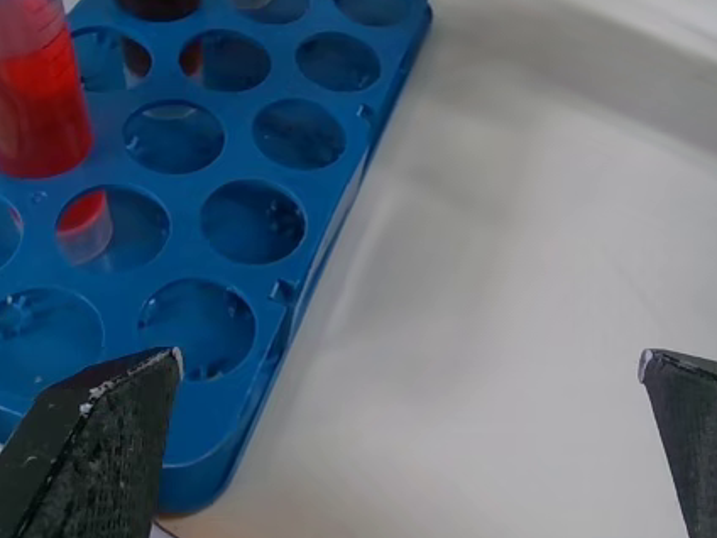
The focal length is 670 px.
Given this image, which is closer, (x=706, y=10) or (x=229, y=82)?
(x=229, y=82)

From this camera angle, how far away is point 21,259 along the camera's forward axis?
0.537 feet

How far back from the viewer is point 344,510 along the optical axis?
0.612ft

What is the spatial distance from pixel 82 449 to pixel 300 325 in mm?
150

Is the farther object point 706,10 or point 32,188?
point 706,10

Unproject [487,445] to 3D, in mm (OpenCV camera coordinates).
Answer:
(40, 55, 204)

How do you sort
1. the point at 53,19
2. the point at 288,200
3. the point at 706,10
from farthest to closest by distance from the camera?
the point at 706,10, the point at 288,200, the point at 53,19

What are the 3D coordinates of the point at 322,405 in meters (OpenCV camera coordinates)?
(-0.011, 0.042, 0.203)

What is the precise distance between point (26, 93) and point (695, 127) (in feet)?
0.904

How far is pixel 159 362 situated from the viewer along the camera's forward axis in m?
0.093

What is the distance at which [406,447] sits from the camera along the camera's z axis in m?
0.200

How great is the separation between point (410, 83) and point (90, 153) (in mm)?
149

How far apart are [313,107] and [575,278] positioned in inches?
4.48

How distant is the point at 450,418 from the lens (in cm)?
20.7

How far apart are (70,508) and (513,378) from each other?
6.89 inches

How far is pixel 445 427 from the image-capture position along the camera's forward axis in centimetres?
20.6

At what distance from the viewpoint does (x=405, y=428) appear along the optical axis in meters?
0.203

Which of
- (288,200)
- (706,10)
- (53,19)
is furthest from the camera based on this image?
(706,10)

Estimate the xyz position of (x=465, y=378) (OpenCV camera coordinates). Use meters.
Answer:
(0.035, 0.036, 0.216)

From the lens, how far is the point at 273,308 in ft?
0.547

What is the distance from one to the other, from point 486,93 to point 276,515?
0.197 meters

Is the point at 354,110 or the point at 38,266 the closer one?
the point at 38,266

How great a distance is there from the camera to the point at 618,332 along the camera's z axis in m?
0.236
